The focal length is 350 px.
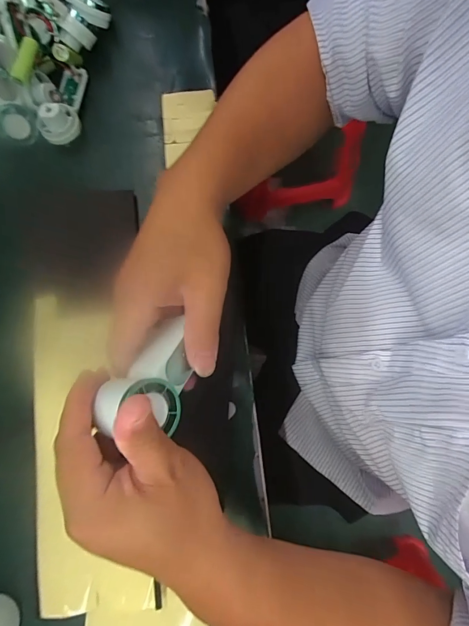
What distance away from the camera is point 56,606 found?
0.949ft

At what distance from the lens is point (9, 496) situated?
32.7cm

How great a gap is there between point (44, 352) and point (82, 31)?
329 millimetres

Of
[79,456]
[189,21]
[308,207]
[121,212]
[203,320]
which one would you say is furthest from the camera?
[308,207]

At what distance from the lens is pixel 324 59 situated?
10.71 inches

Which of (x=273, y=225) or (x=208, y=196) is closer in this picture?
(x=208, y=196)

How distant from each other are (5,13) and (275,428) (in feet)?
1.766

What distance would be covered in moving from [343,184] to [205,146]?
0.832 m

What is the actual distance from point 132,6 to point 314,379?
18.92 inches

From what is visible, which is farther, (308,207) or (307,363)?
(308,207)

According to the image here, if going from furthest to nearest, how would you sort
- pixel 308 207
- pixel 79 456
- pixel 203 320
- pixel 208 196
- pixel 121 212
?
1. pixel 308 207
2. pixel 121 212
3. pixel 208 196
4. pixel 203 320
5. pixel 79 456

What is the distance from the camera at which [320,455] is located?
434 mm

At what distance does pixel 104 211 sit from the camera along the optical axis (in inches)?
14.36

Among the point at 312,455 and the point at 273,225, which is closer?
the point at 312,455

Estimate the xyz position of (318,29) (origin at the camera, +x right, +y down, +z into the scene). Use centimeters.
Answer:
(6.5, -22.0, 27.0)

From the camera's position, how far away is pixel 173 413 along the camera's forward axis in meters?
0.215

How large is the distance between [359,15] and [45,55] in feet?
1.082

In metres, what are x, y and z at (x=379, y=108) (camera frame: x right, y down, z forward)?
(0.121, -0.171, 0.291)

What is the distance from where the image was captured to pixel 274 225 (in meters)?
1.106

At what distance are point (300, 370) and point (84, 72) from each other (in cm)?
40.9

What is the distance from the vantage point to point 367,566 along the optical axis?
0.250 metres

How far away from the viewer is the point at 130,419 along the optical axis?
157mm

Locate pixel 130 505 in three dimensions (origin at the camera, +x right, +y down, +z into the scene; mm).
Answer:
(-54, 99, 178)
